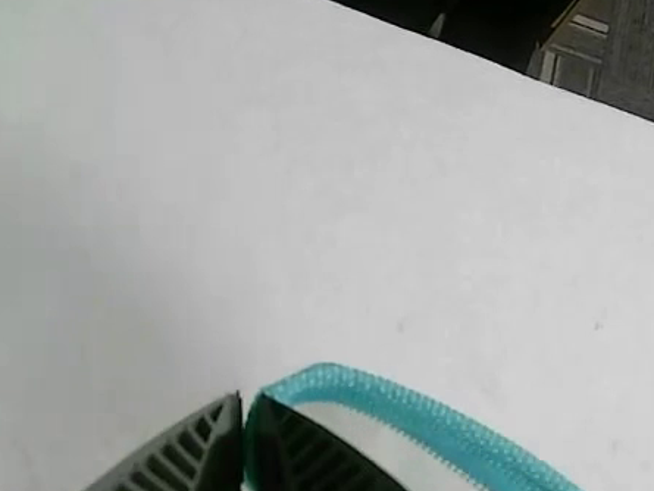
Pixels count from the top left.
distance camera the white table at (106, 140)
32.3 cm

How far away from the viewer does the point at (588, 337) sit?
33.3 cm

Give me the direct distance from the point at (375, 212) to the white table at (106, 140).
13.8 cm

depth of the point at (212, 22)
35.6 cm

What's the length of the vector from the point at (113, 262) to the point at (640, 397)?
25.7 cm

What's the distance from my viewpoint to the point at (215, 341)?
30.0 cm

Is the separation between the point at (375, 212) and the camera under 17 cm?
no

